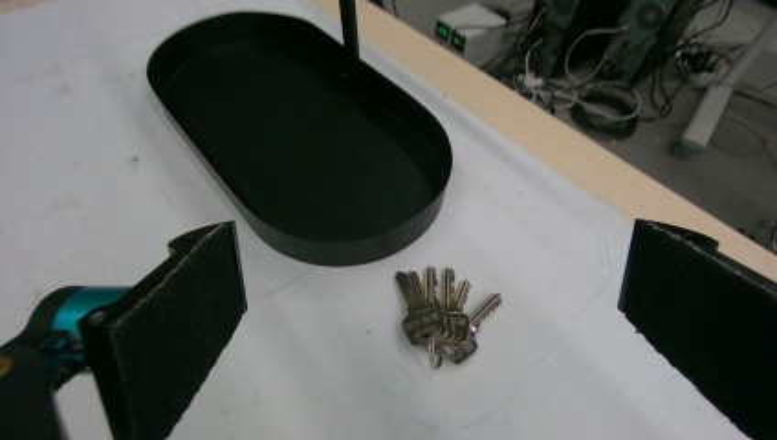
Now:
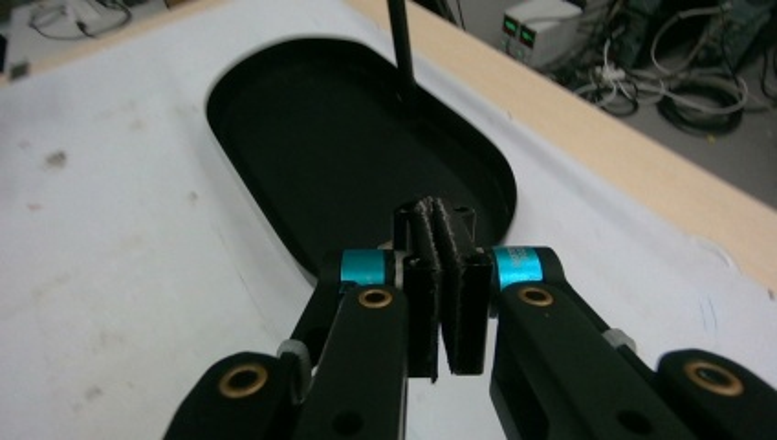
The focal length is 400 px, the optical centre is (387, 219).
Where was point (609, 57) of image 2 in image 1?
[530, 66]
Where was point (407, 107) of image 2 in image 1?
[352, 82]
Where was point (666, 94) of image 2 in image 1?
[577, 101]
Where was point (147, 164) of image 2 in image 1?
[80, 128]
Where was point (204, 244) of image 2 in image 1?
[149, 205]
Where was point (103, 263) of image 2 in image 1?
[33, 224]
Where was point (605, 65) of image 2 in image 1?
[527, 72]
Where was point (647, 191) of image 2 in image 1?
[559, 162]
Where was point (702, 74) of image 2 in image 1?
[606, 85]
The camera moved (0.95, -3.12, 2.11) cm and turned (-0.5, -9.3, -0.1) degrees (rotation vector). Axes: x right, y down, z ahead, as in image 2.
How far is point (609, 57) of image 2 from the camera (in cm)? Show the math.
Same point in image 1: (530, 66)
Lens distortion: small
Corrected for the turn = (530, 66) rotated by (0.5, 9.3, 0.1) degrees = (609, 50)
Parallax in y = 50 − 57 = -7 px, too small to triangulate
Estimated depth ≈ 134.1 cm
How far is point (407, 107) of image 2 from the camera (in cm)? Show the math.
Same point in image 1: (352, 82)
Lens distortion: small
Corrected for the turn = (352, 82) rotated by (0.5, 9.3, 0.1) degrees = (417, 78)
Parallax in y = 78 − 107 = -29 px
Pixels from centre = 78 − 219 = -141 px
Depth = (focal length × move down − pixels from centre × move ahead) ÷ parallax = (400 × (-3.12) − (-141) × 2.11) ÷ (-29) = (-1248 − (-297.51)) ÷ (-29) = -950.49 ÷ (-29) = 32.8 cm
